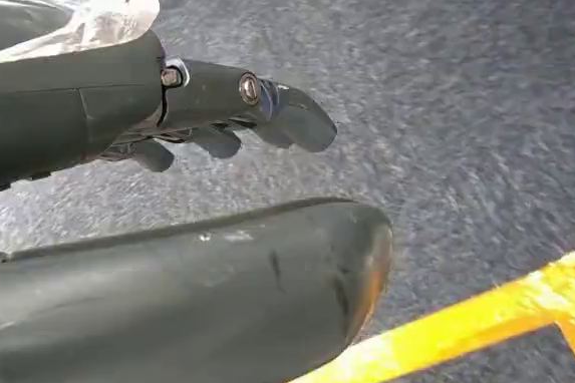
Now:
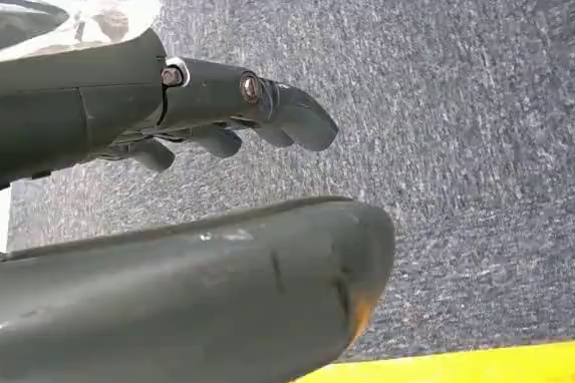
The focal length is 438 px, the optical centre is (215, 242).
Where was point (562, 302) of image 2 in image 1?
[431, 279]
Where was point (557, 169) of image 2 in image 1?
[405, 177]
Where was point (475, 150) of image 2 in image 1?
[345, 173]
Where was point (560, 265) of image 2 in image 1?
[423, 250]
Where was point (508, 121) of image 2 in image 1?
[364, 147]
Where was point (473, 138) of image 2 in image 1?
[341, 164]
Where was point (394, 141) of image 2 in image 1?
[283, 177]
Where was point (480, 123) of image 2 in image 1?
[344, 152]
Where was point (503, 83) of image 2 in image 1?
[354, 119]
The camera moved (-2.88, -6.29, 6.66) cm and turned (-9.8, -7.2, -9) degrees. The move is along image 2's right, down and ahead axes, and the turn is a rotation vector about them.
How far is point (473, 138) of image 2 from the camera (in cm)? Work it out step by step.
Match in image 1: (341, 164)
Lens distortion: small
With the camera's turn undone = (341, 164) rotated by (9.8, 7.2, 9) degrees = (428, 105)
Parallax in x = 428 - 473 = -45 px
Pixels from centre = 428 - 215 = 213 px
Depth = (focal length * move right - pixels from centre * move ahead) / parallax = (438 * (-2.88) - 213 * 6.66) / (-45) = (-1261.44 - 1418.58) / (-45) = -2680.02 / (-45) = 59.6 cm
